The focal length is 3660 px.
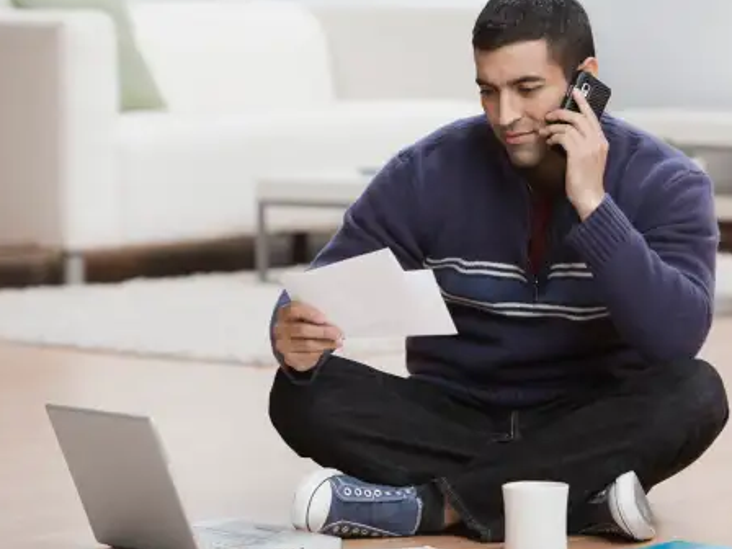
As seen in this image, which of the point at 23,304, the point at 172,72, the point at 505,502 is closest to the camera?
the point at 505,502

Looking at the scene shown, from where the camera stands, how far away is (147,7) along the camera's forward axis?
1123 centimetres

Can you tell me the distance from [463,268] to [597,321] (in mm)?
185

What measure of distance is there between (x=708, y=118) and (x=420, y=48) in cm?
257

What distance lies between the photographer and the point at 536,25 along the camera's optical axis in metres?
4.51

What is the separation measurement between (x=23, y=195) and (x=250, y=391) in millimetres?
3020

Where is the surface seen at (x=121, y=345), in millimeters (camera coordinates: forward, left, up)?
(7889, 526, -153)

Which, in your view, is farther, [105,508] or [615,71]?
[615,71]

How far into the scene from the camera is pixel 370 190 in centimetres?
481

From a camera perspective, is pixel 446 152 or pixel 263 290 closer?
pixel 446 152

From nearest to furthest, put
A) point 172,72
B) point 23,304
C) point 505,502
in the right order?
point 505,502
point 23,304
point 172,72

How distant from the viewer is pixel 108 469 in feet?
14.4

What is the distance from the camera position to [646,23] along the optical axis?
497 inches

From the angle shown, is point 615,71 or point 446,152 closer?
point 446,152

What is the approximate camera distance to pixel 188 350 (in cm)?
775

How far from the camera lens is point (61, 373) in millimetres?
7295

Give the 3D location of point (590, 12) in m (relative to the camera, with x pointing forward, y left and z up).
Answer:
(12.78, -0.78, 0.92)

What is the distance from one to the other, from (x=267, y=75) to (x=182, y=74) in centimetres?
52

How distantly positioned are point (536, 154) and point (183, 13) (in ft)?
22.7

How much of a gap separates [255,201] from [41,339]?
229 centimetres

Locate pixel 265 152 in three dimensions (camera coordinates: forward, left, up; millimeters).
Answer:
(10479, 288, 348)

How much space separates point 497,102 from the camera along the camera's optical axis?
14.8 feet

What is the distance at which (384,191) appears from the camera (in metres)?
4.77
